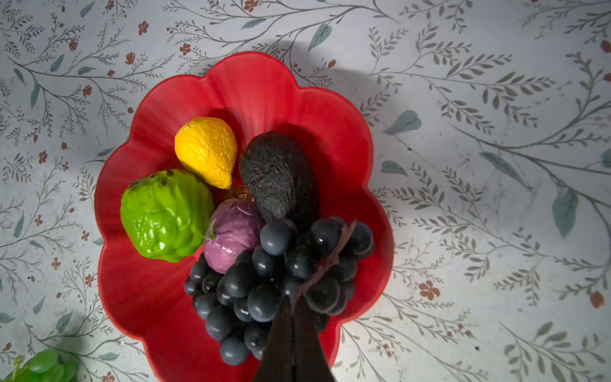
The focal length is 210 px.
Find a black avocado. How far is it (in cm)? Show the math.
Pixel: (277, 173)
Edges: (253, 197), (311, 168)
Span in pixels = √((311 − 253)² + (197 − 168)²) = 65 px
Real span ≈ 4.9 cm
Distance = focal length × real span ÷ span in pixels = 210 × 4.9 ÷ 65 = 15.8 cm
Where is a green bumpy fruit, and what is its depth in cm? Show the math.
Pixel: (166, 202)
Edges: (151, 174), (187, 256)
Span in pixels = √((187 − 151)² + (256 − 174)²) = 90 px
Real span ≈ 6.7 cm
Distance = focal length × real span ÷ span in pixels = 210 × 6.7 ÷ 90 = 15.6 cm
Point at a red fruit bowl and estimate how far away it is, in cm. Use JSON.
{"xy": [249, 92], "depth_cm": 19.1}
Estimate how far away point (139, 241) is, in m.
0.165
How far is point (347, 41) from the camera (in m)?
0.210
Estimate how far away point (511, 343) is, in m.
0.160
